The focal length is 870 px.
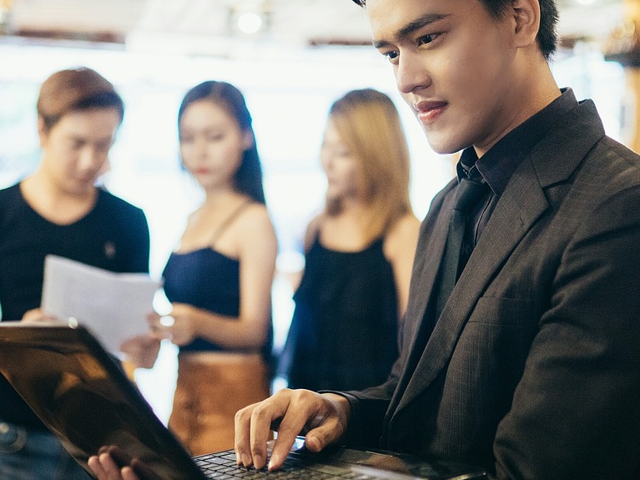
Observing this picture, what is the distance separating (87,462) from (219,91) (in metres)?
1.44

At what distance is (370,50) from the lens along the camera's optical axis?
10.2 metres

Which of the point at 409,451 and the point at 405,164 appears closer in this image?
the point at 409,451

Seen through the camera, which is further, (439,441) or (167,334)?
(167,334)

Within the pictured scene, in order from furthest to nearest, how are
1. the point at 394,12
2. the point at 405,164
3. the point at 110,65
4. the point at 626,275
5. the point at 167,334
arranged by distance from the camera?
the point at 110,65
the point at 405,164
the point at 167,334
the point at 394,12
the point at 626,275

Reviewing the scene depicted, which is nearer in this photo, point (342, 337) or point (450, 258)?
point (450, 258)

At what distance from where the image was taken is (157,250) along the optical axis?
384 inches

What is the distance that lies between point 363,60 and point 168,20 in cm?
265

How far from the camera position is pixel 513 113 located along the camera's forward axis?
1.13m

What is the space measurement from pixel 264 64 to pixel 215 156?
8.13m

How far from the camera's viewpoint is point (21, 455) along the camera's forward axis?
2.08 meters

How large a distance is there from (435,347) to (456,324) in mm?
48

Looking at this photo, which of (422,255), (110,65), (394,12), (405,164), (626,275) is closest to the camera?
(626,275)

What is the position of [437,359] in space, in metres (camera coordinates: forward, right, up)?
(1.07, 0.14, -0.15)

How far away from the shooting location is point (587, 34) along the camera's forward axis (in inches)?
361

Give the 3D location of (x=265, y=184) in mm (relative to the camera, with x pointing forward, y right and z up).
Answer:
(2460, -155, 157)

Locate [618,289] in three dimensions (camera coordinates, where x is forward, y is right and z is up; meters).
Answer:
(0.90, 0.30, -0.05)

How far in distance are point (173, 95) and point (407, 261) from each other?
8.01 metres

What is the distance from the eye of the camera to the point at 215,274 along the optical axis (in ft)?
7.37

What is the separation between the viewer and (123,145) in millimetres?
9695

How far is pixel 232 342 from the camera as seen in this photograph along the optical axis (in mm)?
2177

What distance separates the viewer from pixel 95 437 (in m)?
1.00

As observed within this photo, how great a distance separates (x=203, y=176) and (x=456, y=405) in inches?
57.9
